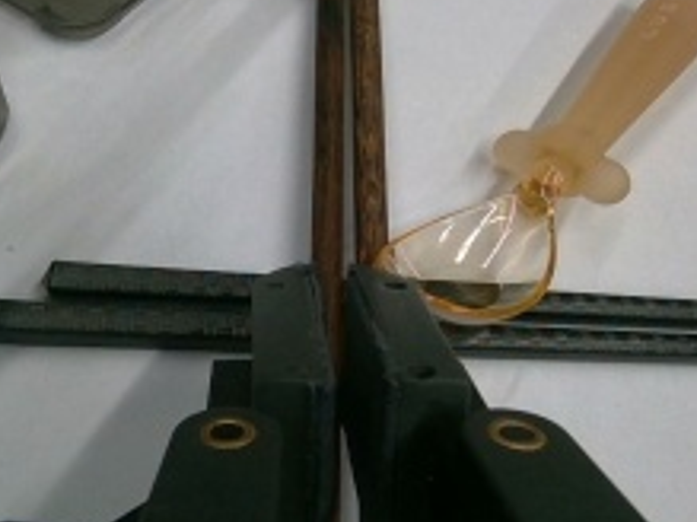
what is distance between the surface at (x=132, y=316) and the surface at (x=488, y=472)
(A) 14.1 centimetres (B) 7.4 centimetres
(B) 7.4 centimetres
Between the surface at (x=447, y=173) and the surface at (x=208, y=364), which is at greater depth?
(A) the surface at (x=447, y=173) (B) the surface at (x=208, y=364)
(A) the surface at (x=447, y=173)
distance from camera to the surface at (x=224, y=84)?
(A) 70.9 centimetres (B) 32.8 centimetres (C) 15.2 centimetres
(C) 15.2 centimetres
which one closer to camera, the surface at (x=132, y=316) or the surface at (x=297, y=364)?
(A) the surface at (x=132, y=316) (B) the surface at (x=297, y=364)
(B) the surface at (x=297, y=364)
